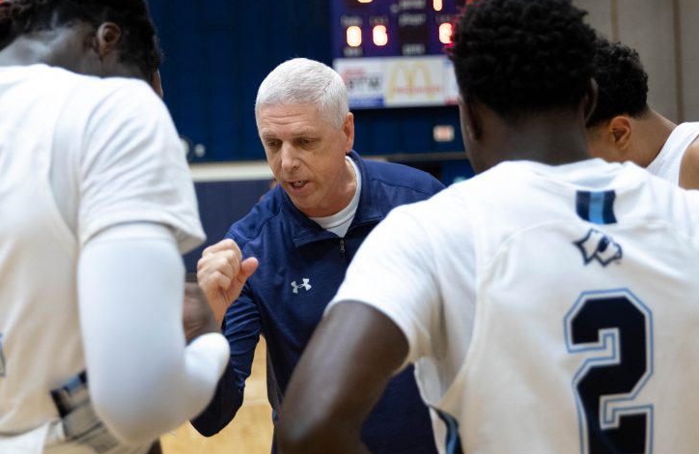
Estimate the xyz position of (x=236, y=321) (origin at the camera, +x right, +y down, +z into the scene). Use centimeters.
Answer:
(-31, 26, 268)

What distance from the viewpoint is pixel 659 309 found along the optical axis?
57.8 inches

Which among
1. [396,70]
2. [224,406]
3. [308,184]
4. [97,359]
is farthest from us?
[396,70]

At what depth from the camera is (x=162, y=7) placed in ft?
40.4

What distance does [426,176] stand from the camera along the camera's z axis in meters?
2.99

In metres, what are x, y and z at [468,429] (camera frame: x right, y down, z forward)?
(0.17, 0.30, 1.45)

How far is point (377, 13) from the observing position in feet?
39.7

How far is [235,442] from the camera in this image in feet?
22.9

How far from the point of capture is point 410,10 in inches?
474

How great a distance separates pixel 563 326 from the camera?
55.8 inches

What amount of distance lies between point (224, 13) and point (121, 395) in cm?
1164

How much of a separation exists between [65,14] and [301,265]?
128 centimetres

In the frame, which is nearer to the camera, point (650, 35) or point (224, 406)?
point (224, 406)

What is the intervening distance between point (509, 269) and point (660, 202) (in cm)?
30

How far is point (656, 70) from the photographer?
1322 cm

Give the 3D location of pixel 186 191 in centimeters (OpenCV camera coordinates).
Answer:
(-23, -5, 140)

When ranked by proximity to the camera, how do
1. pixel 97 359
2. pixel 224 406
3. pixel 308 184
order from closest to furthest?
pixel 97 359
pixel 224 406
pixel 308 184

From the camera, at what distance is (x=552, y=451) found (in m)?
1.42

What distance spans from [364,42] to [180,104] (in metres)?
2.44

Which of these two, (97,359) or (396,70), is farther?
(396,70)

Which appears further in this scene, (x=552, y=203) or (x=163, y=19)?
(x=163, y=19)

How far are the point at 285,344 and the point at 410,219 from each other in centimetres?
129

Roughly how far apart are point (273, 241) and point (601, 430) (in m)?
1.49
